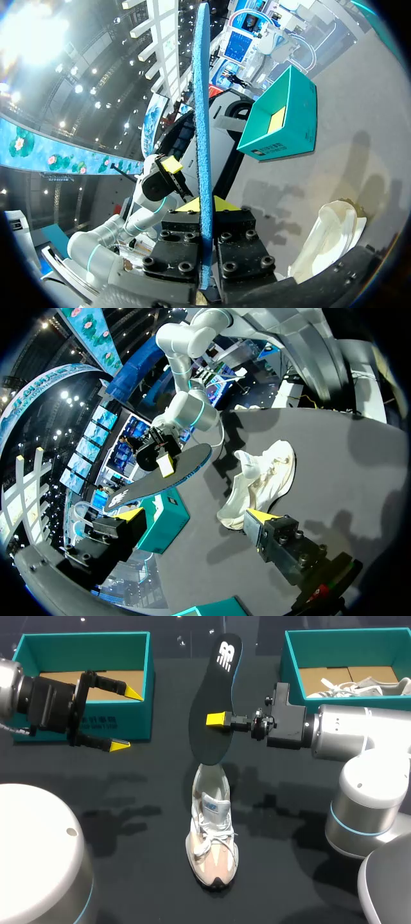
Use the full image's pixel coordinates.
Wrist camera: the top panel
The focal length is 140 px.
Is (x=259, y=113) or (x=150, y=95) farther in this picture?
(x=150, y=95)

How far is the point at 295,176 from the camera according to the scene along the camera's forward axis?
36.2cm

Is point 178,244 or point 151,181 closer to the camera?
point 178,244

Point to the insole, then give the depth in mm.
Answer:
[203, 115], 69 mm

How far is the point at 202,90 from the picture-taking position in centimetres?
6.7

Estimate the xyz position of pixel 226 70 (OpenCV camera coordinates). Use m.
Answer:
(0.974, -4.169, 6.517)

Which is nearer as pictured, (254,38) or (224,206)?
(224,206)

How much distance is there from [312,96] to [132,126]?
697.0cm

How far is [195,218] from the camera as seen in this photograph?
8.0 centimetres

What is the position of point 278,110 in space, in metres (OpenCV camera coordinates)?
(0.386, -0.203, 0.655)

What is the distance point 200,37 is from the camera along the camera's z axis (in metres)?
0.06

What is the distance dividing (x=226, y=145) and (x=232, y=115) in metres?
0.67

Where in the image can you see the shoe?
(330, 237)

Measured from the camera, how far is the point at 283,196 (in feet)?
1.22

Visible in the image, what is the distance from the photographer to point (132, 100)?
5238mm

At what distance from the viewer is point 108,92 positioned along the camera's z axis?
3920mm

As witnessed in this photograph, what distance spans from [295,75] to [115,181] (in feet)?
25.28

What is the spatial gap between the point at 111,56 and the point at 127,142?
4.20 meters

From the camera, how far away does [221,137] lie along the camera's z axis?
268.5cm
